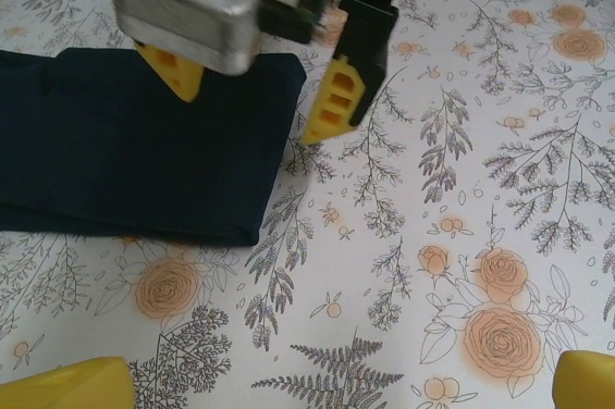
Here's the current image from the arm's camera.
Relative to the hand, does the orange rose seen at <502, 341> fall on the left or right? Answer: right
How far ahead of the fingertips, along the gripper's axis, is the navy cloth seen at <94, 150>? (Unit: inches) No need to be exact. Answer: 9 inches
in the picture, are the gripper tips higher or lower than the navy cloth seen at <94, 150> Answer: lower
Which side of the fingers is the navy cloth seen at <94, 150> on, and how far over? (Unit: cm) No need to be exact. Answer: 18 centimeters left
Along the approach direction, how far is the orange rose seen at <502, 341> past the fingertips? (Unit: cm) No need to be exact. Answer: 10 centimeters
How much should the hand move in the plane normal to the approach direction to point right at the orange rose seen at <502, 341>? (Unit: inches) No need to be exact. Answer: 3 inches right; 3 inches down
